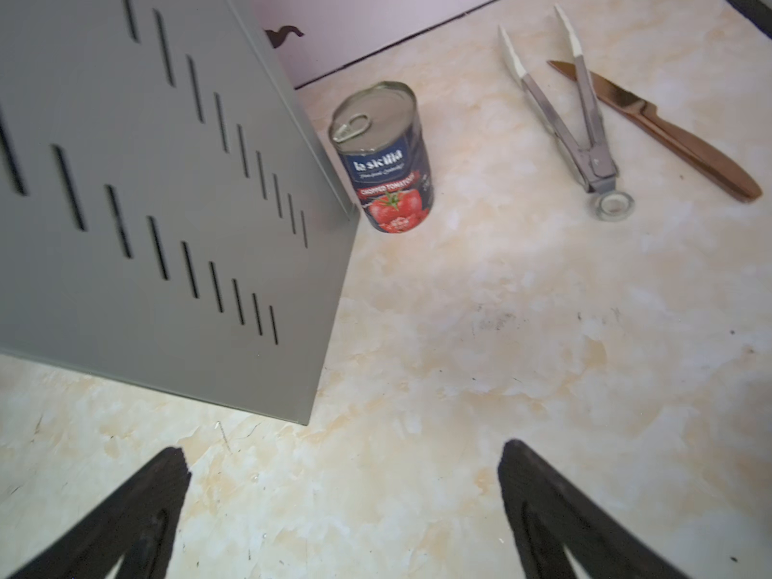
Question: Tell me the width of the short can near column 375, row 129 in the real world. (in inches)
Answer: Around 2.7 inches.

Question: What's the distance to the short can near column 375, row 129 from the camera position? (in inches)
Answer: Around 10.0 inches.

Question: Calculate the distance from the short can near column 375, row 129 to the knife near column 709, row 161. (in inches)
Answer: Around 10.0 inches.

Question: Depth to the knife near column 709, row 161, please. (in inches)
Answer: Around 9.6 inches.

